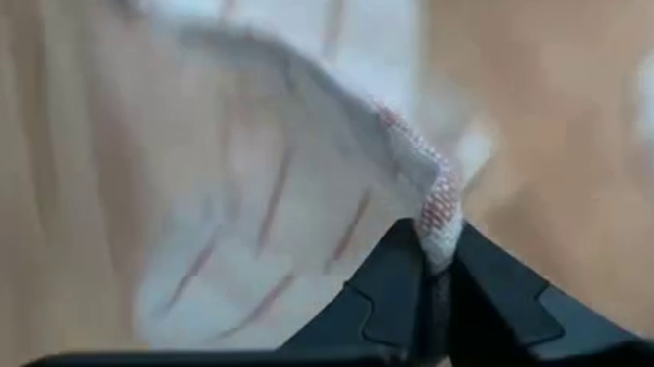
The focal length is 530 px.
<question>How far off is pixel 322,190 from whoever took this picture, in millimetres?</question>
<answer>406 millimetres.</answer>
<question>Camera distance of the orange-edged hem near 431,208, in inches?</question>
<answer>3.7 inches.</answer>
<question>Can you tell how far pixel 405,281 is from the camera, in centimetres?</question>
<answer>7.5 centimetres.</answer>
